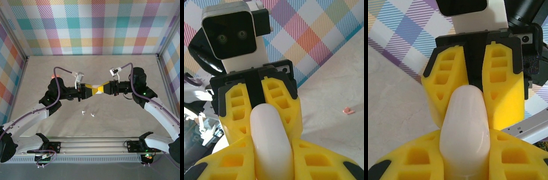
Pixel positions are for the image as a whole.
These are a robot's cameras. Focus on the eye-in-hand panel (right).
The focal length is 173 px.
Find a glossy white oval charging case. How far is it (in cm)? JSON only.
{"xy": [465, 118], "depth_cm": 7.0}
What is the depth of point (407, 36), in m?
0.702
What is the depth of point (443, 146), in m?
0.064
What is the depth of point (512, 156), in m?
0.068
